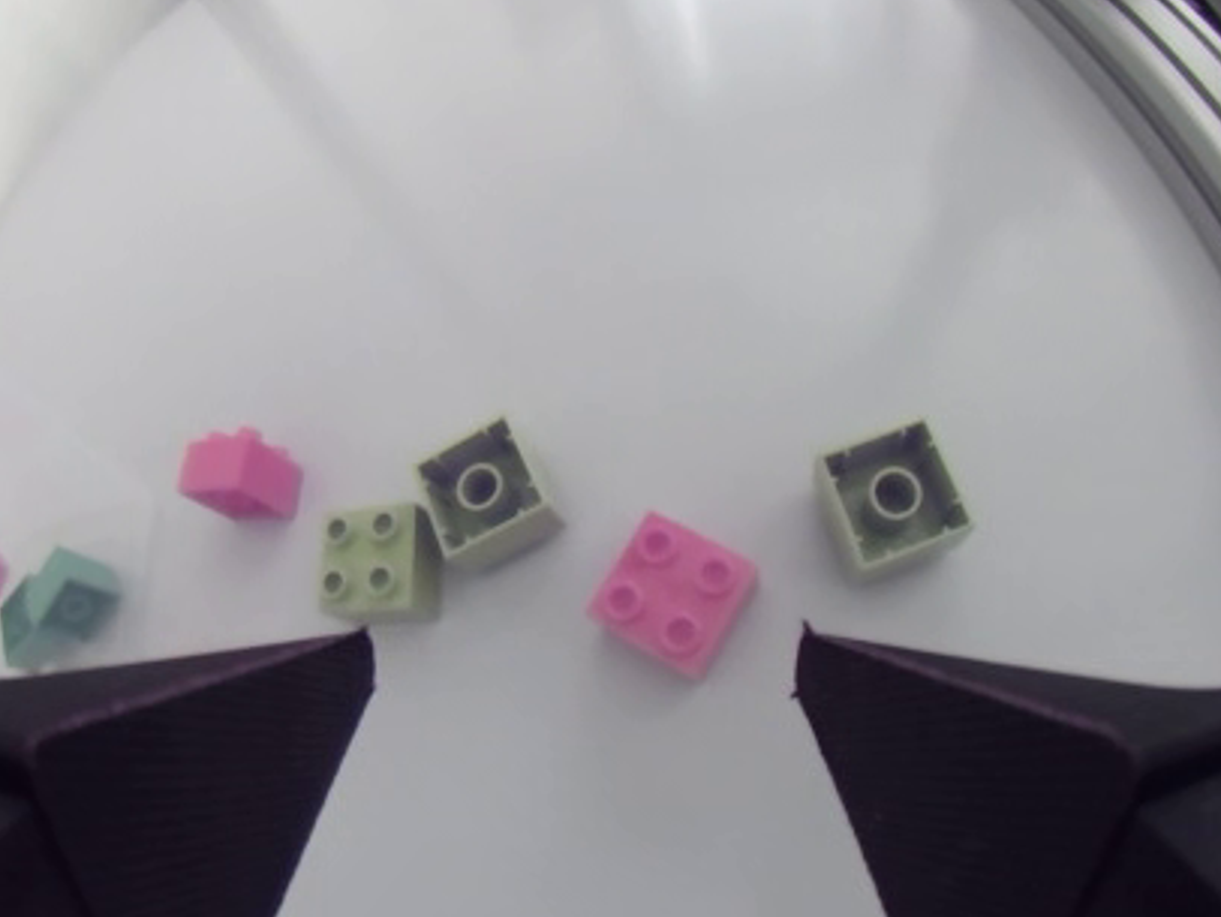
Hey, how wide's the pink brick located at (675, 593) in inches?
1.3

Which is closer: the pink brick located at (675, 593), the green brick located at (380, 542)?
pink brick

